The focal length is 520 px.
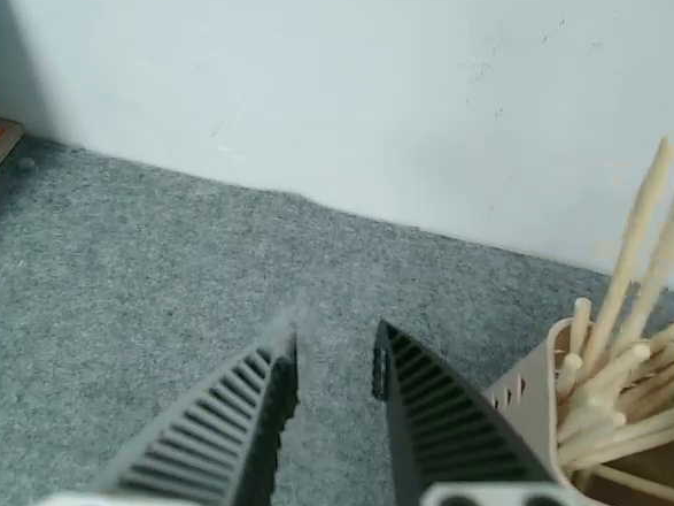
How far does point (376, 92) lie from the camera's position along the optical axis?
1.170 ft

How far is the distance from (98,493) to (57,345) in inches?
12.53

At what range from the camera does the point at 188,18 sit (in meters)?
0.340

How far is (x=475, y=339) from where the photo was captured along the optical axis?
15.64 inches

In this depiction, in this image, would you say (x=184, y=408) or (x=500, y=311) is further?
(x=500, y=311)

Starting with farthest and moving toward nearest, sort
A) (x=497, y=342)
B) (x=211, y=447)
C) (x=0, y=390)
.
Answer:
(x=497, y=342)
(x=0, y=390)
(x=211, y=447)

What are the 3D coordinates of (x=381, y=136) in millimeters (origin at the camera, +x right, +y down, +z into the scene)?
(33, -86, 384)

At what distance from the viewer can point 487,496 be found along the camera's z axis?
2.92 inches

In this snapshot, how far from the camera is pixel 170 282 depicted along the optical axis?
390 millimetres

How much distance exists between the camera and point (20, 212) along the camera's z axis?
40.7 cm

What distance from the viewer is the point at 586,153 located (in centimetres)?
36.1

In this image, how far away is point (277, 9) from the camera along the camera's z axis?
32.4 cm

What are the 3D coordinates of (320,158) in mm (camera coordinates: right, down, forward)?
(-13, -75, 411)

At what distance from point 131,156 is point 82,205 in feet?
0.202

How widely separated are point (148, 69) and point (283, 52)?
105 mm

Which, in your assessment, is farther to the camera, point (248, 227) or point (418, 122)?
point (248, 227)

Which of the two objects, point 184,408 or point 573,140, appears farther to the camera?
point 573,140

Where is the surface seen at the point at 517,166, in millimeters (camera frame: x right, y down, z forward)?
(132, -63, 381)

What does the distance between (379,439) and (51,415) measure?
21.1cm

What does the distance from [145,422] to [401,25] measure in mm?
295

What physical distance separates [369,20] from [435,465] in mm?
292

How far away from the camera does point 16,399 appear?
329mm

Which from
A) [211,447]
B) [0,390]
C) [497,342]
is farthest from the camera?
[497,342]
